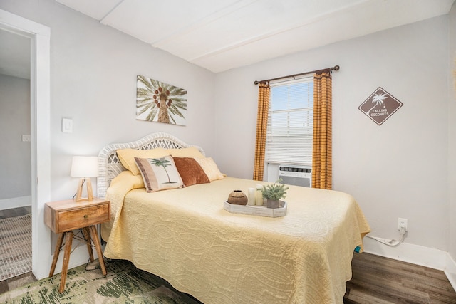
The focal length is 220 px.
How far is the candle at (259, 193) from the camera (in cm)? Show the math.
Endpoints: (259, 184), (259, 206)
Real size ≈ 15.9 cm
Size in the image = 206 - 184 = 22 px
Depth = focal length · real size / size in the image = 220 · 15.9 / 22 = 159.0 cm
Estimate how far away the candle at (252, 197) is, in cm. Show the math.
Endpoints: (251, 187), (251, 205)
Real size ≈ 13.4 cm
Size in the image = 205 - 187 = 18 px
Depth = focal length · real size / size in the image = 220 · 13.4 / 18 = 163.8 cm
